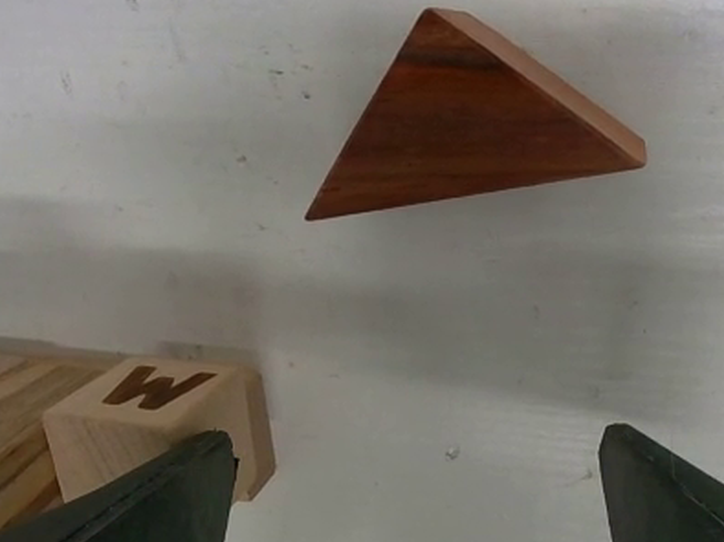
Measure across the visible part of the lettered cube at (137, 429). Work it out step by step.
Real span ≈ 5.3 cm
Edge pixels: (44, 429), (270, 429)
Apparent span = 270 - 44 = 226 px
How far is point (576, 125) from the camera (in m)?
0.11
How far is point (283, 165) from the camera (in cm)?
15.6
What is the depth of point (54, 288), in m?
0.18
